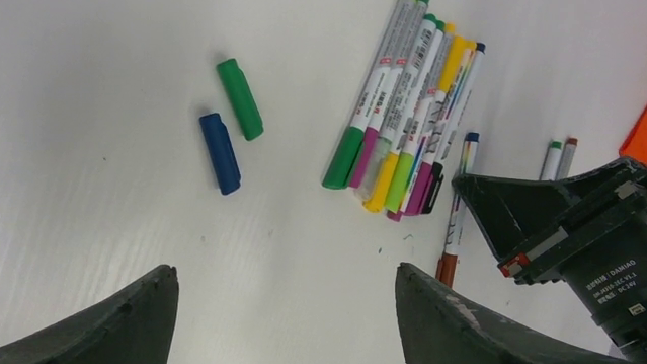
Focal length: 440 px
the blue cap near (214, 129) approach depth from the jaw tips (inches)	3.8
the blue cap near (214, 129) left-right offset from the gripper axis (inches; use signs: + is right)	-1.5
the pen cap near (232, 77) depth from viewpoint (inches)	8.9
sideways offset of the pen cap near (232, 77) from fingertips (inches; use signs: + is right)	-1.1
